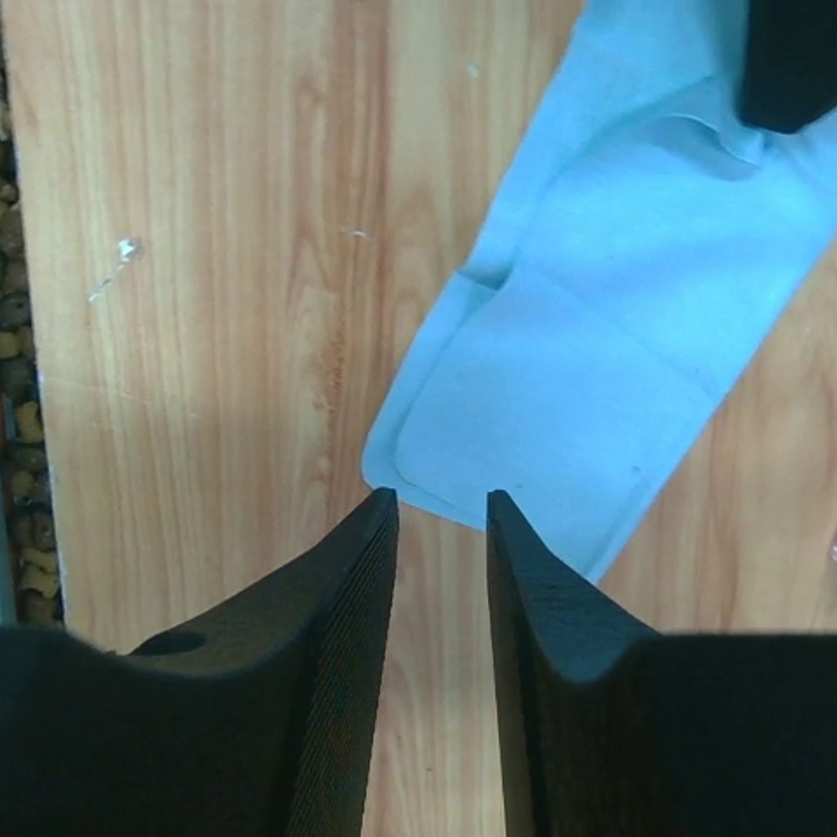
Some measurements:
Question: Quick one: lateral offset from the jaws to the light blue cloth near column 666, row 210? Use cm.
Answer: right by 4.9

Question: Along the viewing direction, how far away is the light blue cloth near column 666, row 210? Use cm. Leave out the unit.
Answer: 16.3

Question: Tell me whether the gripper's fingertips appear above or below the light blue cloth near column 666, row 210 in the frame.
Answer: below

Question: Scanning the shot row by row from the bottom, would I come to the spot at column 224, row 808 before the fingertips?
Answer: yes

